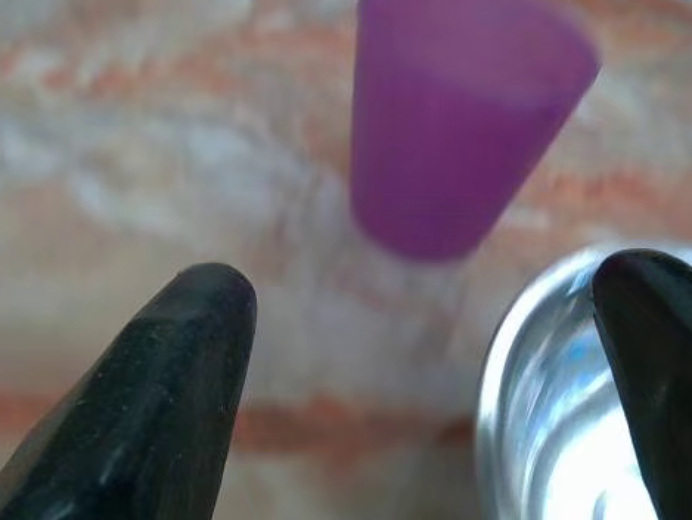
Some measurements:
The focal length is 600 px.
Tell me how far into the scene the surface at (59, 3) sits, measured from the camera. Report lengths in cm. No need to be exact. 30
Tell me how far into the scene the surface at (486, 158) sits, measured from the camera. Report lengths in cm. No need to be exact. 16
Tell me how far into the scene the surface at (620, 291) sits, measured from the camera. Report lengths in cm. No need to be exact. 9
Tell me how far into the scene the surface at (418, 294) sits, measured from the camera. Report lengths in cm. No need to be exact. 21
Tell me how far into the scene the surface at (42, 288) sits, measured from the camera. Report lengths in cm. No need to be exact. 19
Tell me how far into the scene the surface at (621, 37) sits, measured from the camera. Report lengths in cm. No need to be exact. 38
